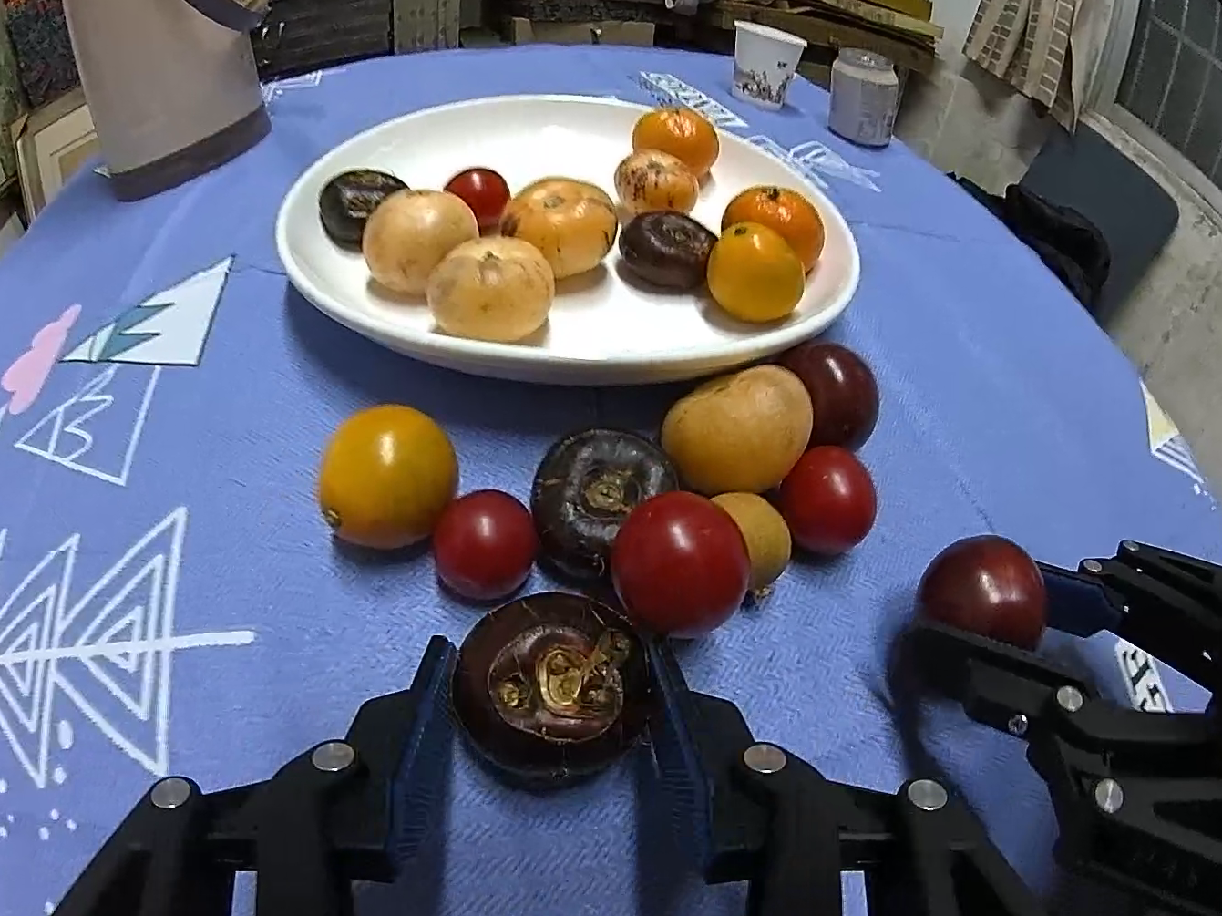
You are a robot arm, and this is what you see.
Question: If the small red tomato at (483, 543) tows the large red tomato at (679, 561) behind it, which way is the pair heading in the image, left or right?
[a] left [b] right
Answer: a

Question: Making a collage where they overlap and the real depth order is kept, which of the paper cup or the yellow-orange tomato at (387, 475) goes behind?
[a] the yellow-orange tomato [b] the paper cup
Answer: b

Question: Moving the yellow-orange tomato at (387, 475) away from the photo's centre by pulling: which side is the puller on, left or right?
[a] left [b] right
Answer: a

